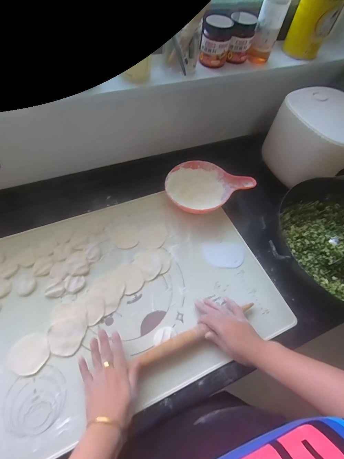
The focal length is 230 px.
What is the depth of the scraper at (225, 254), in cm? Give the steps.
Opposite edges: (202, 253), (244, 253)
Actual size ≈ 10.5 cm
Apparent size = 244 − 202 = 42 px
Distance from the camera = focal length × actual size ÷ apparent size = 230 × 10.5 ÷ 42 = 57.5 cm
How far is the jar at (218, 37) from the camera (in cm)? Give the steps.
Opposite edges: (219, 13), (211, 67)
Actual size ≈ 13.4 cm
Apparent size = √((219 − 211)² + (67 − 13)²) = 55 px
Distance from the camera = focal length × actual size ÷ apparent size = 230 × 13.4 ÷ 55 = 56.0 cm
